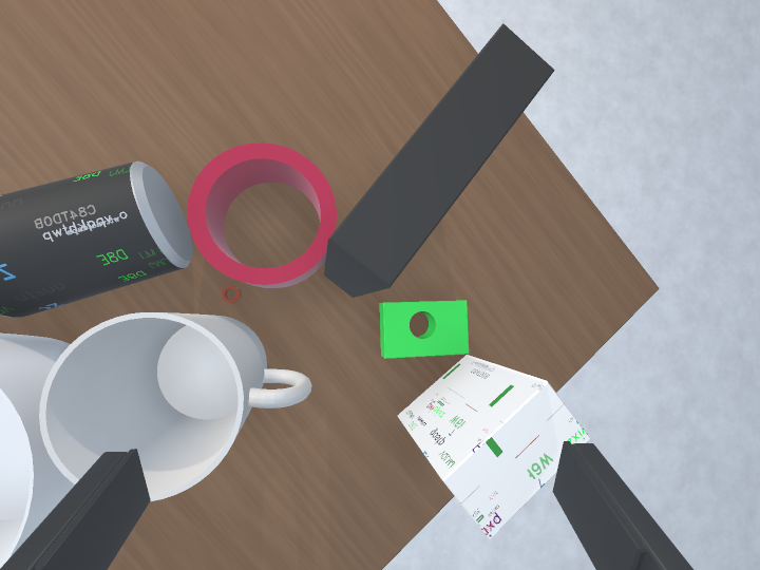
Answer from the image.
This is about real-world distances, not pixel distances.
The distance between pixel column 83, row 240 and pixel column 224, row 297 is 94mm.
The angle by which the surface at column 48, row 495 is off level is 88 degrees.
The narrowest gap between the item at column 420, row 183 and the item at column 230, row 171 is 7mm.
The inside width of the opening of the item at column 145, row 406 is 84mm.
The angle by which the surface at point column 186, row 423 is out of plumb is 2 degrees.
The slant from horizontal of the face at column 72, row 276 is 50 degrees.
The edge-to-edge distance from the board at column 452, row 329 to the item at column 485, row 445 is 5mm.
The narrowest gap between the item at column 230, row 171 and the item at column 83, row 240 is 11mm.
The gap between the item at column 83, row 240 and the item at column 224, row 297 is 30mm.
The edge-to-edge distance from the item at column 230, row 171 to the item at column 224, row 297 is 6mm.
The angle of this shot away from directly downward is 10 degrees.
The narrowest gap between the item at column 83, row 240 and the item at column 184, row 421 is 32mm.
